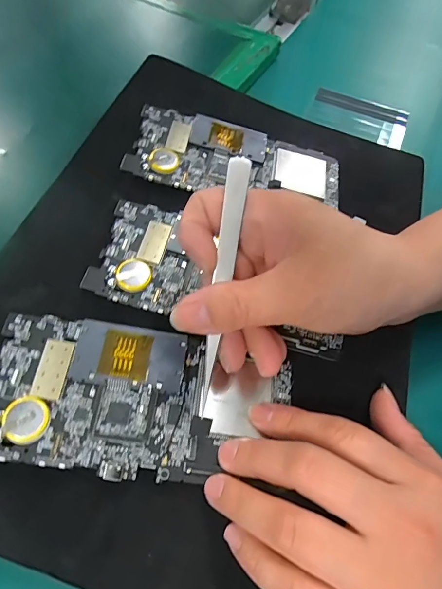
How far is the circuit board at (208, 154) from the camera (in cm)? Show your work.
Opposite edges: (134, 141), (338, 192)
Real span across the view ≈ 15.7 cm
Apparent span = √((338 − 134)² + (192 − 141)²) = 210 px
Focal length ≈ 380 px
Depth = focal length × real span / apparent span = 380 × 15.7 / 210 = 28.4 cm
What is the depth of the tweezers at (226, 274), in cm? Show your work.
Opposite edges: (239, 156), (202, 413)
Real span across the view ≈ 12.4 cm
Apparent span = √((239 − 202)² + (413 − 156)²) = 260 px
Depth = focal length × real span / apparent span = 380 × 12.4 / 260 = 18.1 cm
